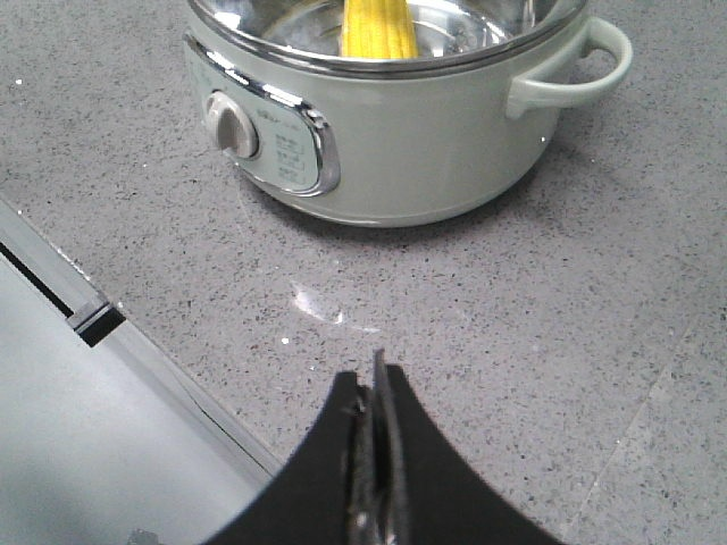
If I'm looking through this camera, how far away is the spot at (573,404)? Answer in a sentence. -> It's about 0.307 m away.
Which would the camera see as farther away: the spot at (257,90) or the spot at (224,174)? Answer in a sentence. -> The spot at (224,174), it's more distant.
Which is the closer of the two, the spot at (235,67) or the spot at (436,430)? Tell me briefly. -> The spot at (436,430), by the look of it.
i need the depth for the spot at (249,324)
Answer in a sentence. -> It's 0.341 m away.
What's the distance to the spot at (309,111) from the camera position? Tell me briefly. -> Approximately 0.280 m.
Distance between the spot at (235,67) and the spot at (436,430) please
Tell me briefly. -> Roughly 0.253 m.
